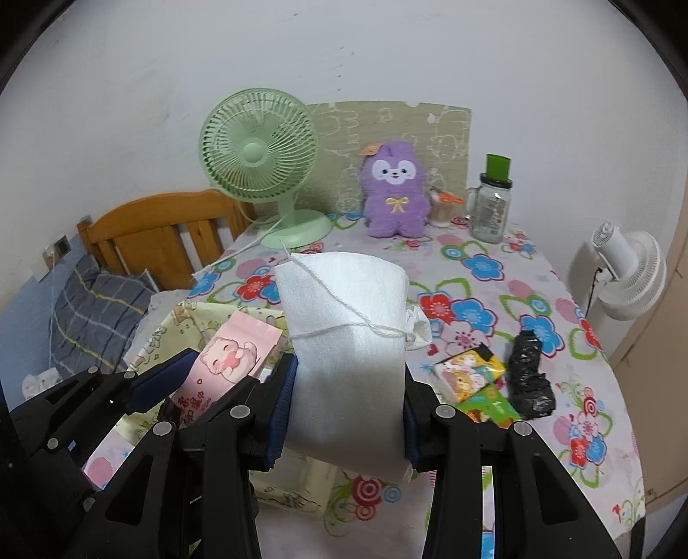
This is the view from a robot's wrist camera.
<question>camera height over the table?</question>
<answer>25.1 cm.</answer>
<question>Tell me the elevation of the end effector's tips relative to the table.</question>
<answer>14.1 cm.</answer>
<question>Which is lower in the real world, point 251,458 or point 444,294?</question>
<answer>Point 444,294.</answer>
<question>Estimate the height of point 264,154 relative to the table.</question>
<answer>20.1 cm.</answer>
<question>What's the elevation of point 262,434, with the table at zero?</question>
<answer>17.6 cm.</answer>
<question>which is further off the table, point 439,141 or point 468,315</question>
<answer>Point 439,141.</answer>
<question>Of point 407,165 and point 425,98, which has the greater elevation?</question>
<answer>Point 425,98.</answer>
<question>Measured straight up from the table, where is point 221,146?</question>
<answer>23.0 cm.</answer>
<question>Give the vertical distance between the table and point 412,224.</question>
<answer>3.1 cm.</answer>
